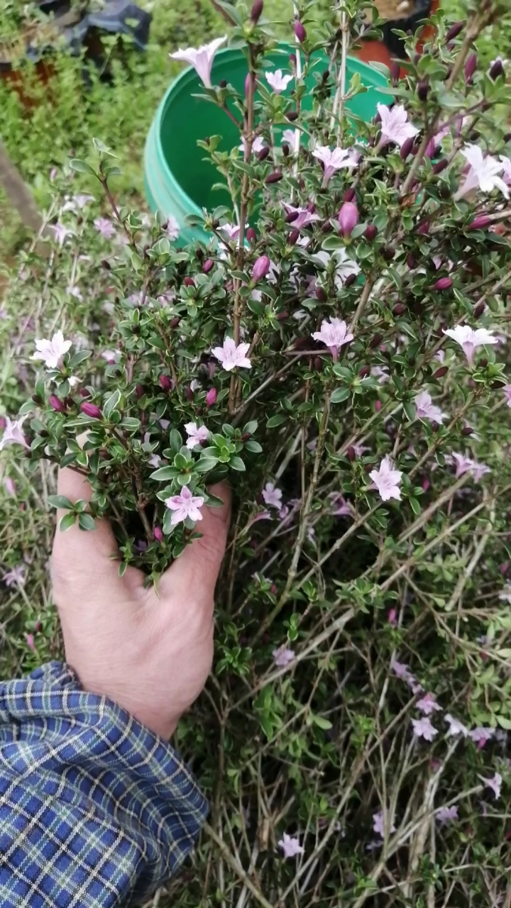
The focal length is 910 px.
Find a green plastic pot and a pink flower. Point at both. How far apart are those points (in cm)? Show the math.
Green plastic pot: at (202, 120), depth ≈ 97.8 cm
Pink flower: at (200, 58), depth ≈ 45.7 cm
Gap in the image plane ≈ 16.4 cm
Depth gap = 97.8 − 45.7 = 52.1 cm
Straight-line distance = √(gap in the image plane² + depth gap²) = √(16.4² + 52.1²) = 54.6 cm
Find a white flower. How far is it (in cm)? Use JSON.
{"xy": [482, 172], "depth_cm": 40.9}
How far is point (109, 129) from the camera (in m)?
1.20
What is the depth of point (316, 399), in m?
0.51
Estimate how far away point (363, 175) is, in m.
0.48
